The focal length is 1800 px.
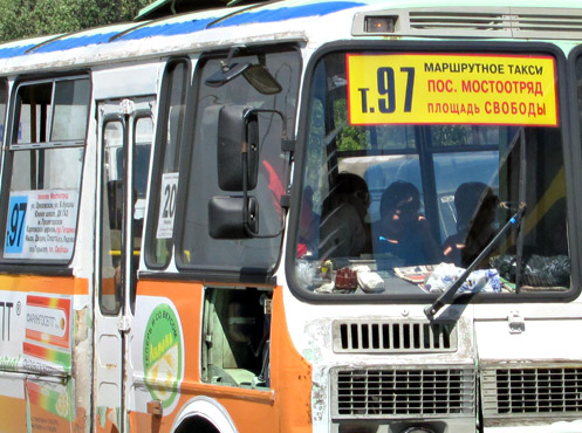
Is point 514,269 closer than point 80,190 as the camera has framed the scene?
Yes

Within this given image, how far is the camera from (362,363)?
715 cm

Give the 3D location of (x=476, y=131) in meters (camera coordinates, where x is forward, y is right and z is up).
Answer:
(7.47, 0.77, 0.35)

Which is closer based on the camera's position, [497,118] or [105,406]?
[497,118]

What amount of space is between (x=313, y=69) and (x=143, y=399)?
194 centimetres

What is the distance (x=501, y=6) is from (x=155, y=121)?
186cm

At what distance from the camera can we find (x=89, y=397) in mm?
8981

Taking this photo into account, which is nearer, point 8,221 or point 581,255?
point 581,255

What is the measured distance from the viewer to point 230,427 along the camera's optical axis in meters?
7.68

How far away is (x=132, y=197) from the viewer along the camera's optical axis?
8.78m

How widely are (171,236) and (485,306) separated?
68.1 inches

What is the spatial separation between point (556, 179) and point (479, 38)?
681mm

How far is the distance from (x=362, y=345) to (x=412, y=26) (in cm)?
138

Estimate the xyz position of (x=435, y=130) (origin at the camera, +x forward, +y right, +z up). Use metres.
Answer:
(7.44, 0.60, 0.36)

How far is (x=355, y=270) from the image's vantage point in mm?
7318

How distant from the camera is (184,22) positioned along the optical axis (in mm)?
8778

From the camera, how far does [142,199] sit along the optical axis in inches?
342

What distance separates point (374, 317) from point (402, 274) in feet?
0.82

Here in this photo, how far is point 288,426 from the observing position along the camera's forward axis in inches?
284

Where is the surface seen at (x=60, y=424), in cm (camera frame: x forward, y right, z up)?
(923, -118, -107)

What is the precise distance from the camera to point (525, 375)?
727cm
